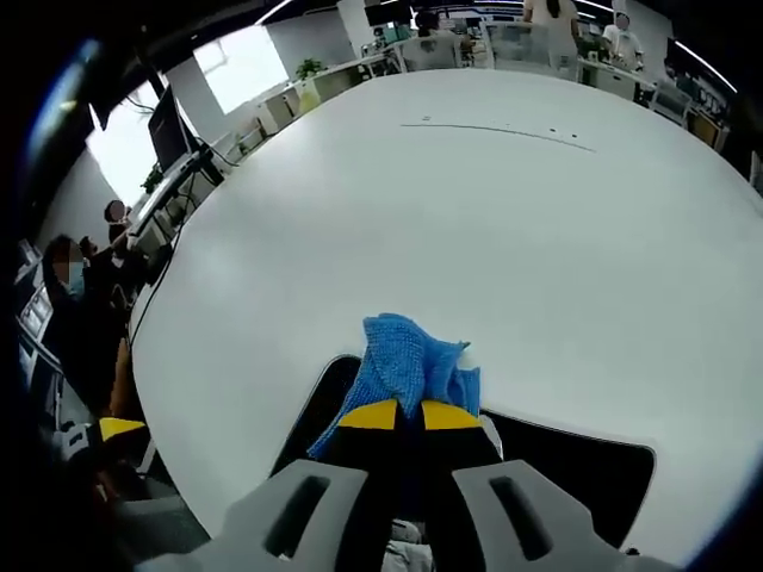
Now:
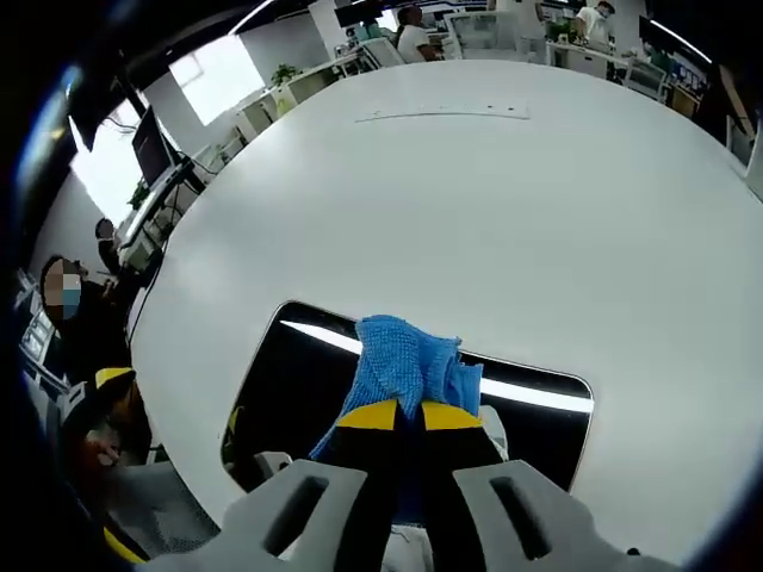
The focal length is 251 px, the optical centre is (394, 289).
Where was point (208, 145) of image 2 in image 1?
[227, 134]
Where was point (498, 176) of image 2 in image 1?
[573, 220]
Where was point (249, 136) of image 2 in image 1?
[270, 129]
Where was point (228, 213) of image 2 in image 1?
[246, 215]
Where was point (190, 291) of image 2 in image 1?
[198, 304]
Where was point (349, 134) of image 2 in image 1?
[393, 139]
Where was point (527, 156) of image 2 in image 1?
[595, 198]
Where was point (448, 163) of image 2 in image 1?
[518, 195]
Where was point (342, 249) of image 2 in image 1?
[401, 292]
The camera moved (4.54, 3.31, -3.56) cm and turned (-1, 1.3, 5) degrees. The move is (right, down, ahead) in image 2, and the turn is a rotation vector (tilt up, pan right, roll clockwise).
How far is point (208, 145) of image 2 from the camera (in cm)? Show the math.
In image 1: (227, 134)
Lens distortion: too large to triangulate
Depth by eye ≈ 281.4 cm
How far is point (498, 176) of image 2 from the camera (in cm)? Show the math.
In image 1: (573, 220)
Lens distortion: too large to triangulate
Depth by eye ≈ 21.2 cm
